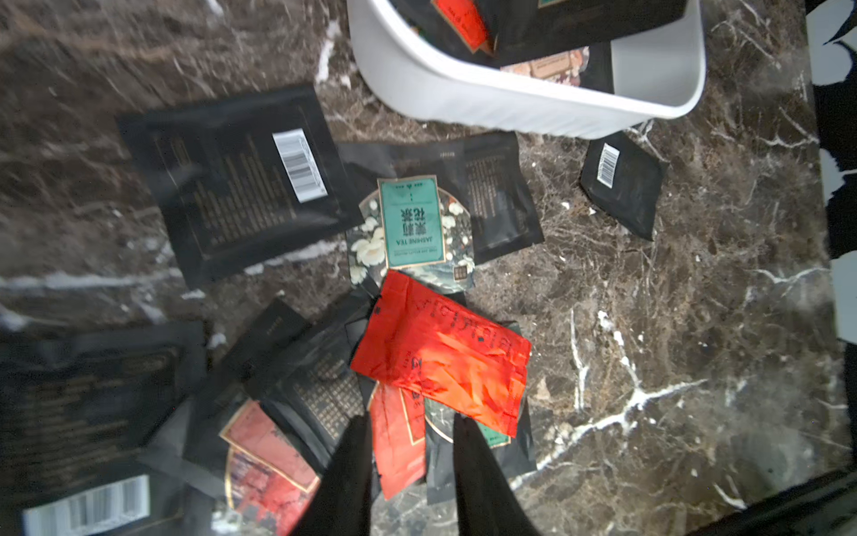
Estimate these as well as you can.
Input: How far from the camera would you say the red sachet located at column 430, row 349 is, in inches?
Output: Around 6.3 in.
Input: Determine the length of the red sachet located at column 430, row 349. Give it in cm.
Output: close to 10.1 cm
